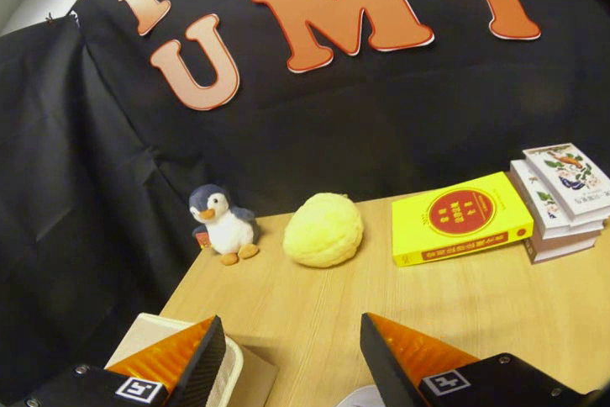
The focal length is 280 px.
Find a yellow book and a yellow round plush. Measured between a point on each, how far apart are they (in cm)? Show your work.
Yellow book: pixel (464, 219), depth ≈ 41.7 cm
Yellow round plush: pixel (322, 240), depth ≈ 50.1 cm
Gap across the image ≈ 25.2 cm
Depth gap = 50.1 − 41.7 = 8.4 cm
Total distance = √(gap across the image² + depth gap²) = √(25.2² + 8.4²) = 26.6 cm
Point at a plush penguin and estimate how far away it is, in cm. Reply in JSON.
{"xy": [228, 227], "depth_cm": 66.0}
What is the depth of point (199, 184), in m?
1.01
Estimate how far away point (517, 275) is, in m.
0.32
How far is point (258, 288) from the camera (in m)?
0.56
